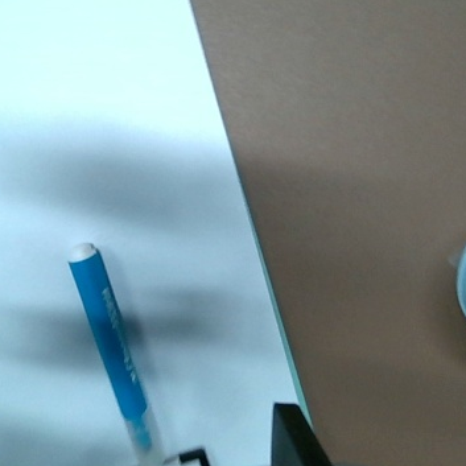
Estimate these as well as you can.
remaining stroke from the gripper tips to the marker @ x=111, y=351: 4.1 inches
